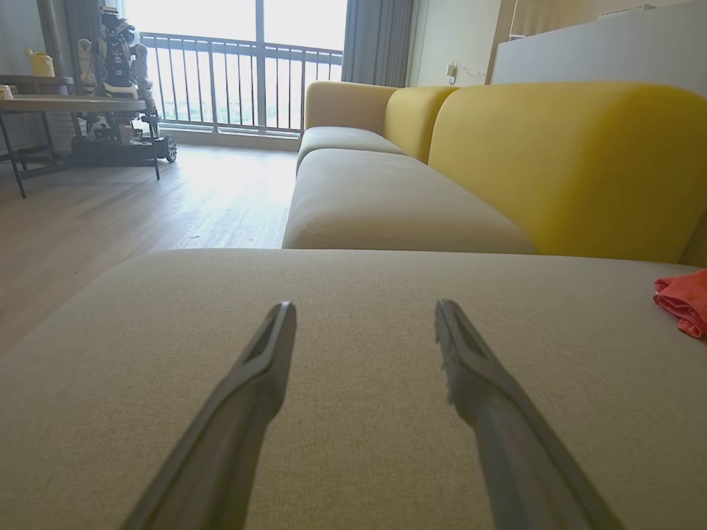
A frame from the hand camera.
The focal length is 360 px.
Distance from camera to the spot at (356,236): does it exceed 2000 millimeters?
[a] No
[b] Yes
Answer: a
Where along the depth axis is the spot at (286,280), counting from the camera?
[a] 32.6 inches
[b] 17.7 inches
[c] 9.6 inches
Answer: b
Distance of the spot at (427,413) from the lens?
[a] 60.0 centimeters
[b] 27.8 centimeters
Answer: b
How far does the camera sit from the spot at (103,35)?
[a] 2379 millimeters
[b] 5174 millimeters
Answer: a
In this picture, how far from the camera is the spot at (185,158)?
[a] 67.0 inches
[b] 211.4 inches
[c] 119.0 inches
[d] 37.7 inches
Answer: c
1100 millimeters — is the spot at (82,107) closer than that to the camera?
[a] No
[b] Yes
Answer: a
